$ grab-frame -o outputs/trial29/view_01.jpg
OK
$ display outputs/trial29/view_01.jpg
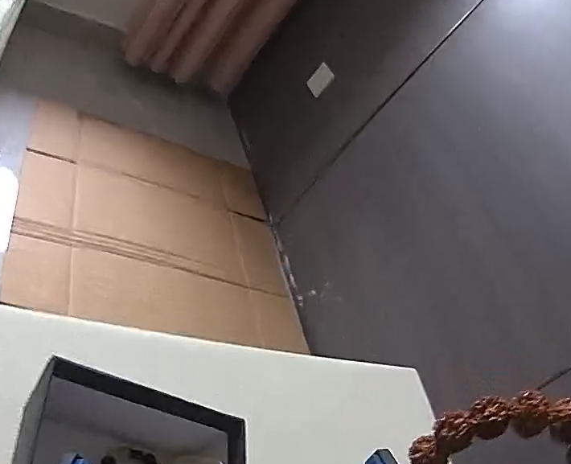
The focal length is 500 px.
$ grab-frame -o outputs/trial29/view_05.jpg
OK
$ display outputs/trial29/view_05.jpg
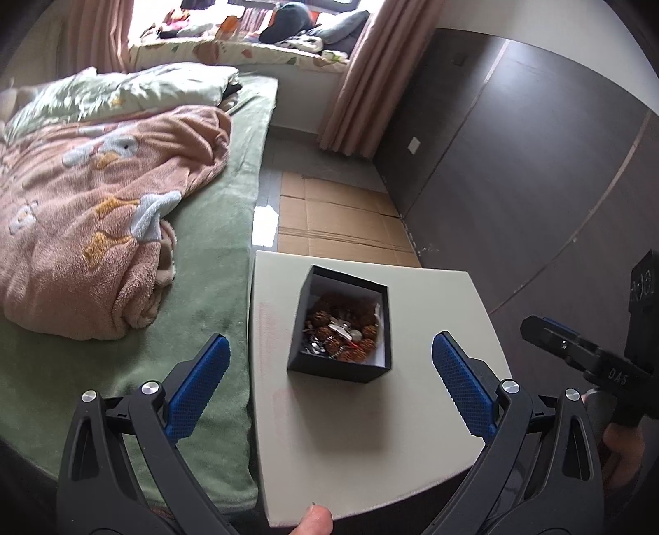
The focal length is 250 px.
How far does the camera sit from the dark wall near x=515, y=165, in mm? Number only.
699
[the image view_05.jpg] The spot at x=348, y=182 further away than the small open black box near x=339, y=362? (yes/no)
Yes.
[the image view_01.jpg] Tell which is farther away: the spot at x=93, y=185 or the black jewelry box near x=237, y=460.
spot at x=93, y=185
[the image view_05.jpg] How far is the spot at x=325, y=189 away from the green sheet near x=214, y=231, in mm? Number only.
1083
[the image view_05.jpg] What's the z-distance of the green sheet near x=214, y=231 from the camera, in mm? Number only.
372
